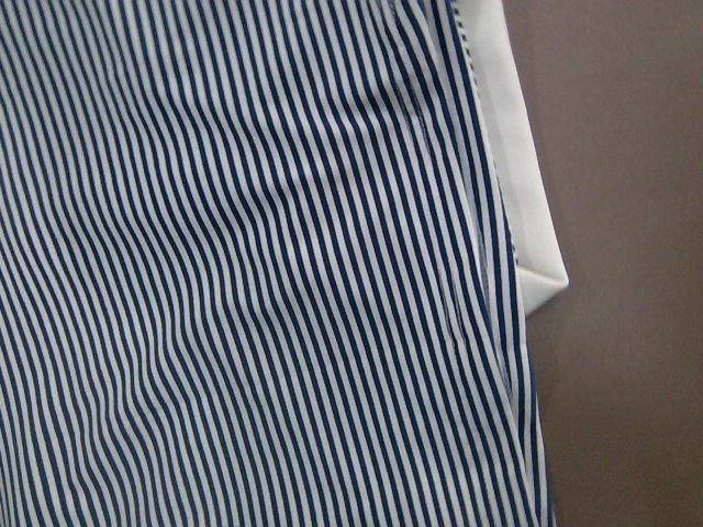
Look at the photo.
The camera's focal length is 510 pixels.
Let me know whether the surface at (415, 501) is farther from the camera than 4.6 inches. Yes
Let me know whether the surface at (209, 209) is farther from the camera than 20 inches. No
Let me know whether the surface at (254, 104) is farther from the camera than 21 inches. No
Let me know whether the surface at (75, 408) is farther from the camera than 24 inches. No
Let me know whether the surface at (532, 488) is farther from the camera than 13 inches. No
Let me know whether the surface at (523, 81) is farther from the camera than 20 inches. No
